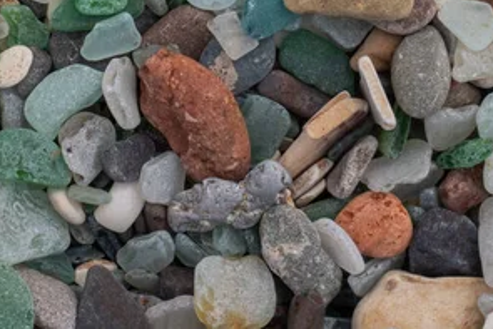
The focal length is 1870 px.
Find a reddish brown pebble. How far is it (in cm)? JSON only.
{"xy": [196, 116], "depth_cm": 42.0}
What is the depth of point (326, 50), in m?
0.439
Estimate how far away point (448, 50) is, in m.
0.438
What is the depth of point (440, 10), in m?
0.437
